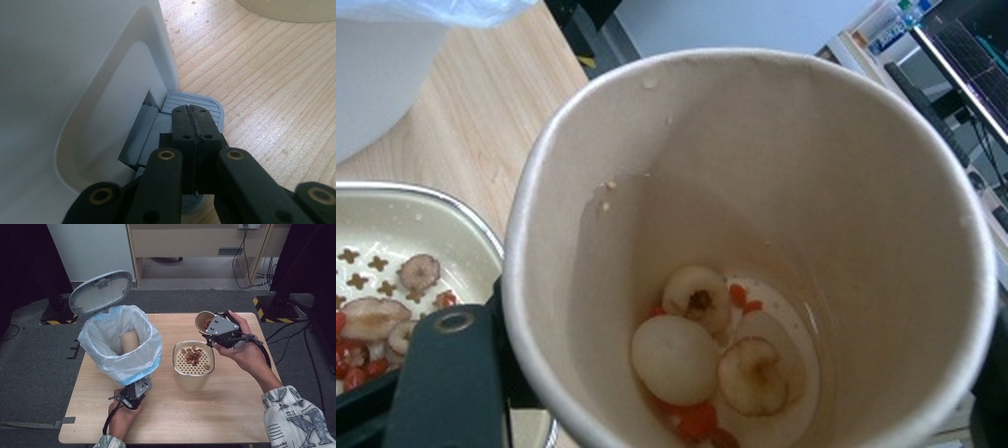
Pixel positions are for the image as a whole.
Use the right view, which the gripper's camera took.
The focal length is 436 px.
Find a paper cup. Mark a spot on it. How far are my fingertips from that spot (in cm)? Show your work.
Where the fingertips would meet: pixel (717, 232), depth ≈ 11.2 cm
Paper cup: pixel (750, 168), depth ≈ 12.0 cm
Ahead = object depth - fingertip depth = 12.0 - 11.2 = 0.8 cm
Right of the fingertips ≈ 1.0 cm
Down from the fingertips ≈ -1.7 cm
Total distance = √(ahead² + right² + down²) = √(0.8² + 1.0² + (-1.7)²) = 2.1 cm
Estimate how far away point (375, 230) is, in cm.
19.1
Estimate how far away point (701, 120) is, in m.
0.109
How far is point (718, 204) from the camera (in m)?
0.131
